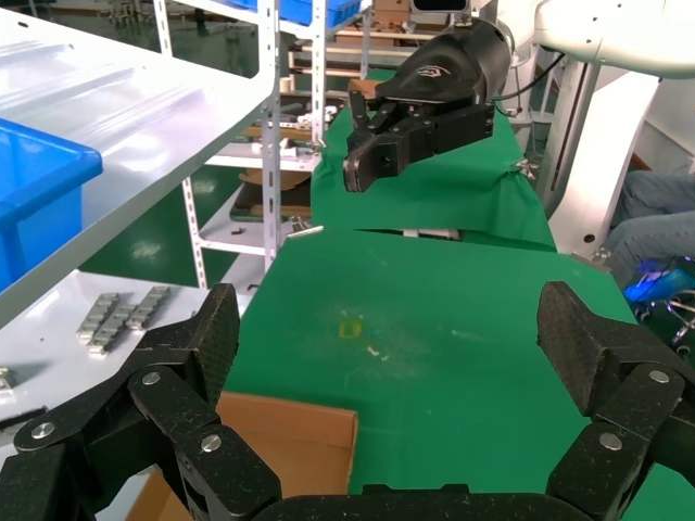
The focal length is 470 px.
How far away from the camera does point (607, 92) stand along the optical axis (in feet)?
5.477

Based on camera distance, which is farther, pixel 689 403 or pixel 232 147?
pixel 232 147

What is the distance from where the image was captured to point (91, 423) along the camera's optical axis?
0.094 m

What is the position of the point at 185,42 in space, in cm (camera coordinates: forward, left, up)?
(430.7, 147.3, 197.7)

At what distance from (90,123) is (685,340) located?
2.486 m

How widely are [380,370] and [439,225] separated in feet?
2.773

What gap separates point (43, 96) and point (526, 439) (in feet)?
2.247

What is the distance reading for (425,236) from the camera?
4.632 feet

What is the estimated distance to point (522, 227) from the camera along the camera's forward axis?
134.6 centimetres

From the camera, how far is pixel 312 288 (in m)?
0.773

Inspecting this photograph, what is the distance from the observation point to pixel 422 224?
1401 millimetres

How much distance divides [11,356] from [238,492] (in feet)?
2.936

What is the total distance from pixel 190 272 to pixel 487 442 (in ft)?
5.958

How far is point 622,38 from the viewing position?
509 mm

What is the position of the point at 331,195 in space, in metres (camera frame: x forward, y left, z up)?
(1.399, 0.046, 0.190)

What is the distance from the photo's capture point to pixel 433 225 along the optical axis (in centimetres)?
140.0

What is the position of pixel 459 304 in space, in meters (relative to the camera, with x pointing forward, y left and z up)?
(0.759, -0.181, -0.071)

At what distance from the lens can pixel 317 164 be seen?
4.744ft

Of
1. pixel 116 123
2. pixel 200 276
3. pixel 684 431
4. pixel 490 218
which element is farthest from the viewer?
pixel 200 276

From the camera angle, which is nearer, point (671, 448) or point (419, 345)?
point (671, 448)

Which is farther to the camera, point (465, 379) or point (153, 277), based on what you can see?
point (153, 277)

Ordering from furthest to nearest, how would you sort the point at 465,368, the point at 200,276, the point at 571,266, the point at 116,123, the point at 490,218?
the point at 200,276 > the point at 490,218 > the point at 571,266 > the point at 465,368 > the point at 116,123

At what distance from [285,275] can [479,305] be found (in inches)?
12.77
